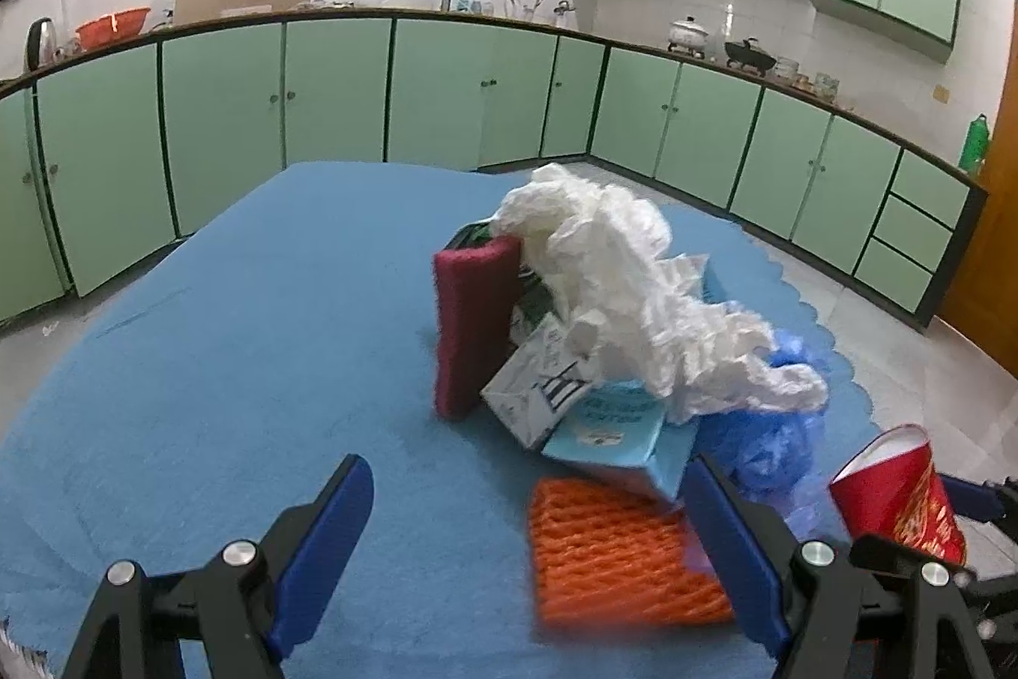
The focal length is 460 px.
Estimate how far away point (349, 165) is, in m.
0.50
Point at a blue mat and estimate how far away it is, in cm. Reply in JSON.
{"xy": [227, 392], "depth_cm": 20.7}
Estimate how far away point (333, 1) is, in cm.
141.6
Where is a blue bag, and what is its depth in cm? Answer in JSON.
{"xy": [770, 444], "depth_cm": 15.3}
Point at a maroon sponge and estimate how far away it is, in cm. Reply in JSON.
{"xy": [471, 324], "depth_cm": 19.7}
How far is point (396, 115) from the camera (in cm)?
156.8
